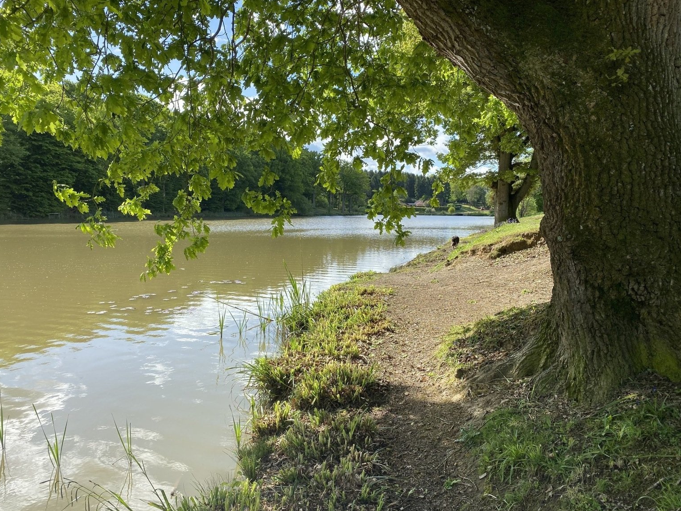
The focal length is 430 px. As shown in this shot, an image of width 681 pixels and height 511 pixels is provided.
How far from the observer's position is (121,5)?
11.6 feet

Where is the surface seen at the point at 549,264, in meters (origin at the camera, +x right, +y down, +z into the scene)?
(4.53, 0.19, 9.19)

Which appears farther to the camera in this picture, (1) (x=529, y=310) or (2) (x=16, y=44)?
(1) (x=529, y=310)

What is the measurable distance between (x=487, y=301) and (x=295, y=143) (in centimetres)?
488

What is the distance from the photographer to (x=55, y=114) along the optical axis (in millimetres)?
3178

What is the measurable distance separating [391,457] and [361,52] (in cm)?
452

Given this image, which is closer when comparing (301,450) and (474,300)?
(301,450)

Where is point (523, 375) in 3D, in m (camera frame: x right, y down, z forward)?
(1.61, 1.05, 3.72)

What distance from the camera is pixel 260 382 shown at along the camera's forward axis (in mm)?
5397

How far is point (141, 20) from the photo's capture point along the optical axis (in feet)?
10.7

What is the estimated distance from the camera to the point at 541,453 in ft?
9.08

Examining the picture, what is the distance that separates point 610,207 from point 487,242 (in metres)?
11.2

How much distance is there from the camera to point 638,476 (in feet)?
7.71

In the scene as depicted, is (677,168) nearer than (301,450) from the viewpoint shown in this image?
Yes

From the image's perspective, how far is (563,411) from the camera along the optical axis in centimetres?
308

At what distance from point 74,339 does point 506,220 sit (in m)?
20.4

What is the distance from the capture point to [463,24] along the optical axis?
9.83ft

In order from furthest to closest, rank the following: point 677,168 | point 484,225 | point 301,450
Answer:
1. point 484,225
2. point 301,450
3. point 677,168

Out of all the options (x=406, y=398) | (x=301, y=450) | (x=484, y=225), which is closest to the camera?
(x=301, y=450)

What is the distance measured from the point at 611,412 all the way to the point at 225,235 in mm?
29088

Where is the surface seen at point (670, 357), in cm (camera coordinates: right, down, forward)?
(223, 69, 284)

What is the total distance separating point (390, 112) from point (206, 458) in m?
4.51

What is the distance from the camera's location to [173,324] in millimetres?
8578
